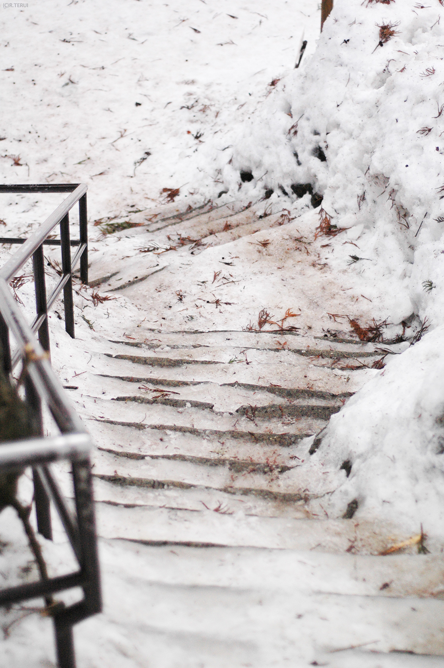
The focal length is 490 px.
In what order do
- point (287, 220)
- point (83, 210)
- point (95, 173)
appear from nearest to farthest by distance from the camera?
1. point (83, 210)
2. point (287, 220)
3. point (95, 173)

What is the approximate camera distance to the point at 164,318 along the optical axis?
15.1 ft

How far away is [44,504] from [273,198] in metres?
4.88

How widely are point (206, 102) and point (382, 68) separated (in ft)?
13.2

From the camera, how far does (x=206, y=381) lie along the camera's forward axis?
3.59 meters

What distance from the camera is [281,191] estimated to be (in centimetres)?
605

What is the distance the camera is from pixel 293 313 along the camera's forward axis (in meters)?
4.40

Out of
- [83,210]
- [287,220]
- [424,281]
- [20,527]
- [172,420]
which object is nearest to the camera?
[20,527]

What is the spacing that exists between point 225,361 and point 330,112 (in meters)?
3.38

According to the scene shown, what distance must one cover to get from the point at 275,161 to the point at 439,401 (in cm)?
456

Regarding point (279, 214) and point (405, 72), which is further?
point (279, 214)

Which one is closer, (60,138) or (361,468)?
(361,468)

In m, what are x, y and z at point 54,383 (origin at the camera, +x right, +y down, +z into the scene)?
(-0.49, 0.14, 1.42)

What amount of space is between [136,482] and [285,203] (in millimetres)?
4241

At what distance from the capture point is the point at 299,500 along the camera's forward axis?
2.55 metres

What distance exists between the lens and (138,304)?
4824 millimetres

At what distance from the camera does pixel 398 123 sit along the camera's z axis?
4637mm

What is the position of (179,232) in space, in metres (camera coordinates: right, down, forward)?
(-0.52, -1.26, 6.07)

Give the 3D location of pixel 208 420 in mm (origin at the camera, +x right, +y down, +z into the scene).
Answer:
(-93, 572, 3246)

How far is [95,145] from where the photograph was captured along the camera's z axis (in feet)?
27.2

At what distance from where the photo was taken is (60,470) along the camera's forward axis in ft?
8.61

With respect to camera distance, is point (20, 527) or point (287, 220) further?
point (287, 220)

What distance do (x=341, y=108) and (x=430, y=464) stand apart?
171 inches
